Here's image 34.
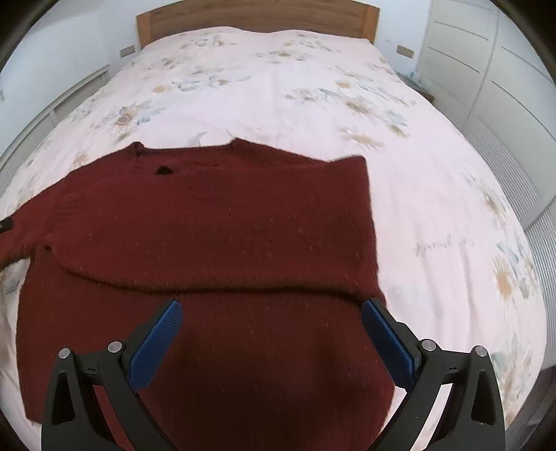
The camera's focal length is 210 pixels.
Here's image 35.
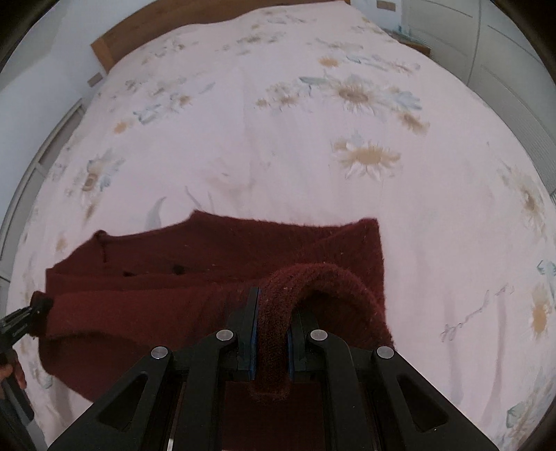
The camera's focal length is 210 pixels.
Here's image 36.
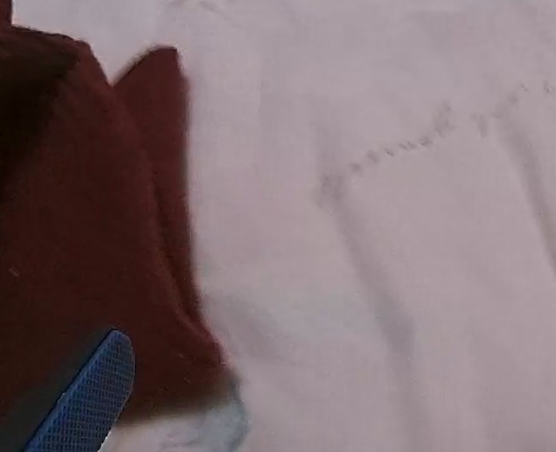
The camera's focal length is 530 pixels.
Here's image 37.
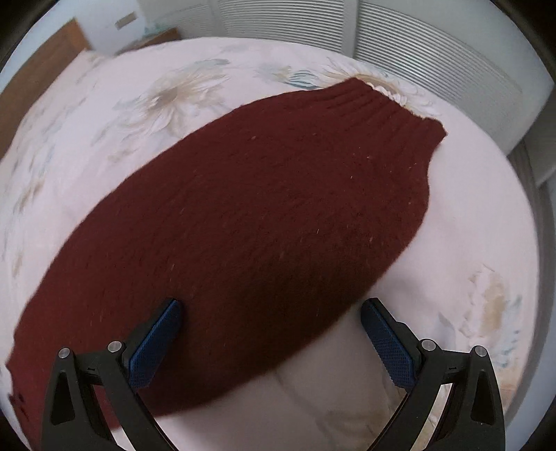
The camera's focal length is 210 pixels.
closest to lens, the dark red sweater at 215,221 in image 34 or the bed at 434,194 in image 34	the dark red sweater
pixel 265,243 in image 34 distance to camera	19 centimeters
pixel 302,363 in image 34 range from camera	14 centimeters
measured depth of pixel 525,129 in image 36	24 centimeters
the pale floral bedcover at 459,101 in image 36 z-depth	26 centimeters
